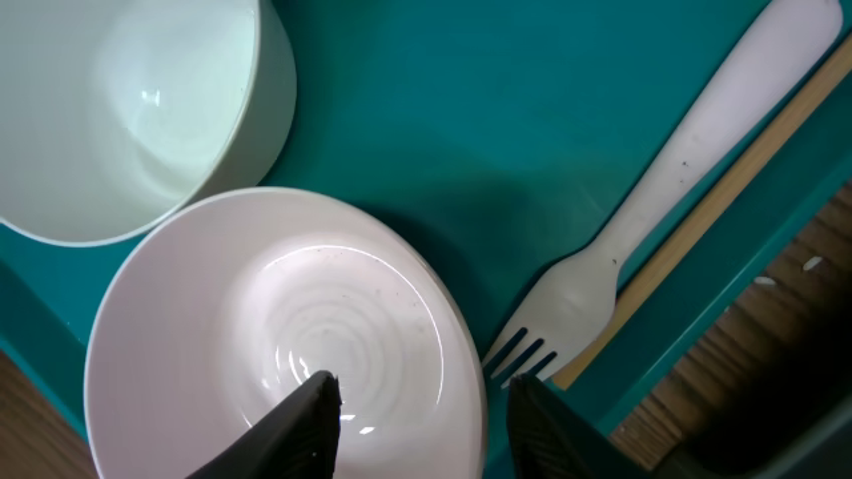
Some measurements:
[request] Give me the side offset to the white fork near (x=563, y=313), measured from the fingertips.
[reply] 1.8 inches to the right to line up with the white fork near (x=563, y=313).
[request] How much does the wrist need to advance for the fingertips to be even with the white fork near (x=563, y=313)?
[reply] Approximately 1.8 inches.
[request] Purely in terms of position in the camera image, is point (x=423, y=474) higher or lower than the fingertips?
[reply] Point (x=423, y=474) is lower in the camera image.
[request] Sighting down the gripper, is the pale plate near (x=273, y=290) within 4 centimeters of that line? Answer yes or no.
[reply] No.
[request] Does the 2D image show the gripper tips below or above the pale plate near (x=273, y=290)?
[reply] The gripper tips appear below the pale plate near (x=273, y=290) in the 2D image.
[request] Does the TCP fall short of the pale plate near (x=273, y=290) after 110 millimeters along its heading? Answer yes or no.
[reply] No.
